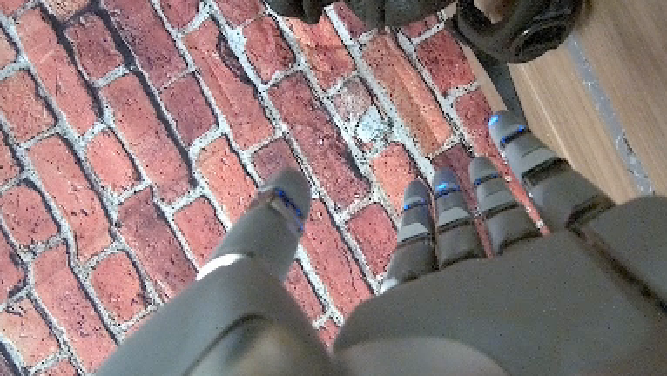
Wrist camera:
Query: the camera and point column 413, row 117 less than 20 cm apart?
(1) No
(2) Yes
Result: (1) No
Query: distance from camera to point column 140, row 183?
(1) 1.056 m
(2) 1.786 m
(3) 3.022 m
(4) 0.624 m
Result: (4) 0.624 m
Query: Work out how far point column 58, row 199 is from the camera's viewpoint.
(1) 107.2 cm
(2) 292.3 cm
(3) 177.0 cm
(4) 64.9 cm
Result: (4) 64.9 cm
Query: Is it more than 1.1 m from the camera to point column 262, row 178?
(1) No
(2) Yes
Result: (1) No
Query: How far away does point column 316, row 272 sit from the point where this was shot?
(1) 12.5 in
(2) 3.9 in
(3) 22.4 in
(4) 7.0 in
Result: (3) 22.4 in
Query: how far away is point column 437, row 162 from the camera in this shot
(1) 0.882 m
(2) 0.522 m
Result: (2) 0.522 m
